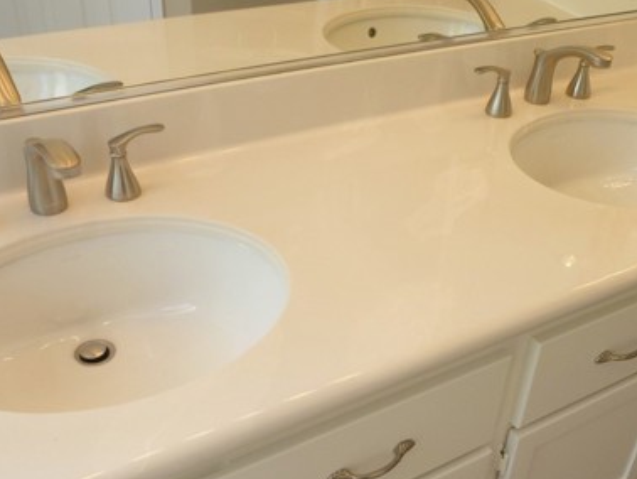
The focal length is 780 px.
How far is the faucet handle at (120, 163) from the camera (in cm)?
109.4
